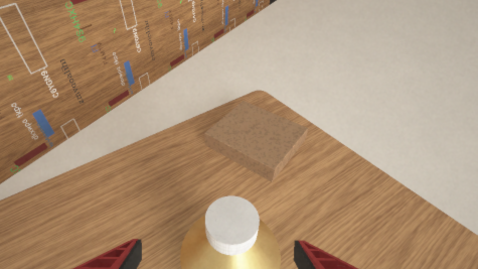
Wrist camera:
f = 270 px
What left-right and up-down translation of the end effector aligns it with the box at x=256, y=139, leaving depth alone? Reply in plain English. -> 5.0 cm to the right and 2.9 cm up in the gripper's own frame.
Does the surface at x=327, y=159 lie on the left-hand or right-hand side of the gripper? Reply in plain English. -> I'd say right.
On the wrist camera, does the arm need to shift up or down to be pointed dead at the surface at x=359, y=138? Reply in plain English. -> Up, toward the surface at x=359, y=138.
If I'm looking through this camera, how far away is the box? Reply in plain English. -> That's 36.3 cm.
Going 4.2 cm along the direction the fingers point: short of the bottle still? Return a boolean. -> false
Left of the end effector or right of it, where's the surface at x=359, y=138? Reply in plain English. -> Pretty sure it's right.
What's the approach distance from the fingertips to the surface at x=359, y=138? Reply in plain English. -> Estimated 29.0 cm.
